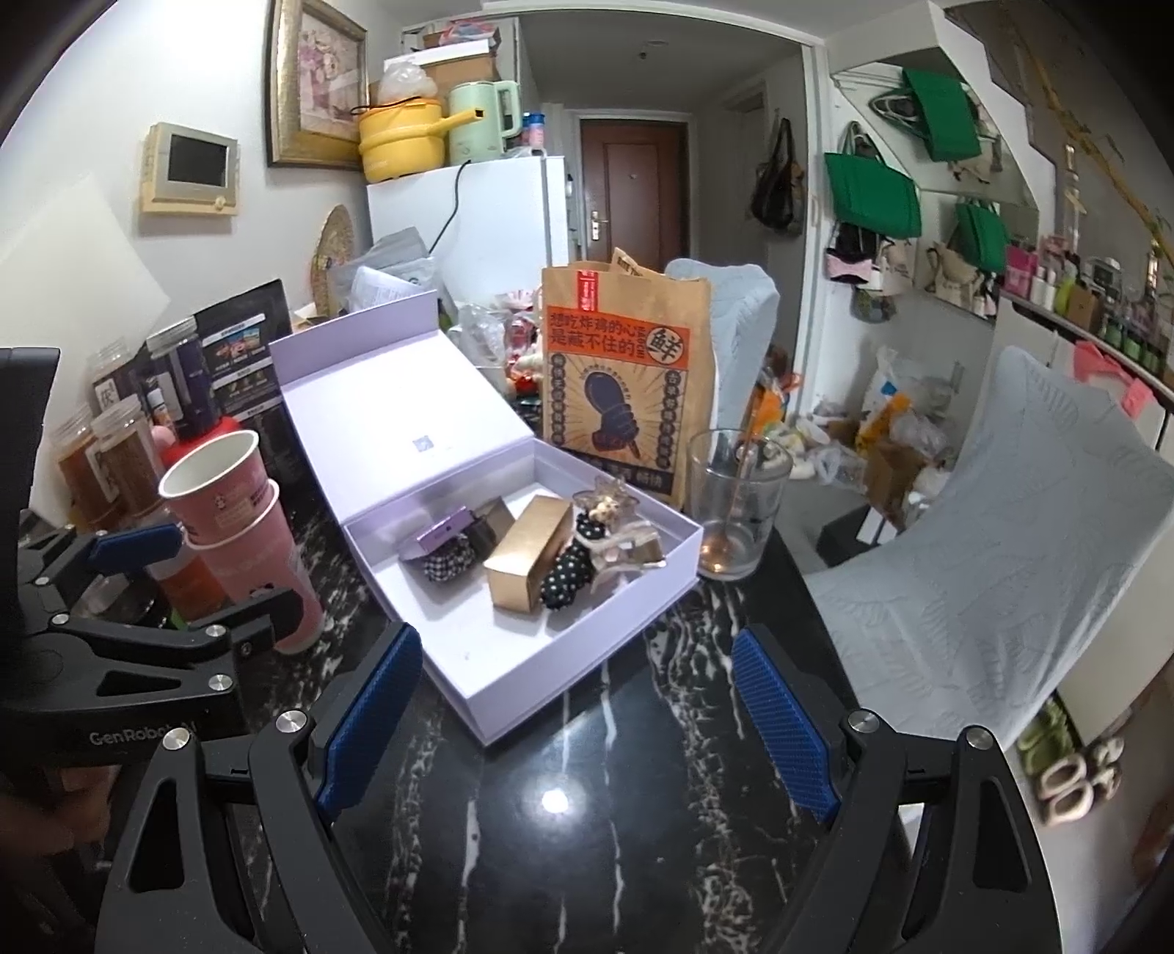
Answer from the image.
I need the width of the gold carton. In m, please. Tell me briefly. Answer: About 0.045 metres across.
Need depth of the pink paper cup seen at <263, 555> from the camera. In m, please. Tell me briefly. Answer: It's about 0.260 metres away.
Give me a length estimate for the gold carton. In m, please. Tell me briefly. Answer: Looks like 0.107 metres.
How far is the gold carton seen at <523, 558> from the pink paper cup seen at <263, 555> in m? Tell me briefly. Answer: I get 0.196 metres.
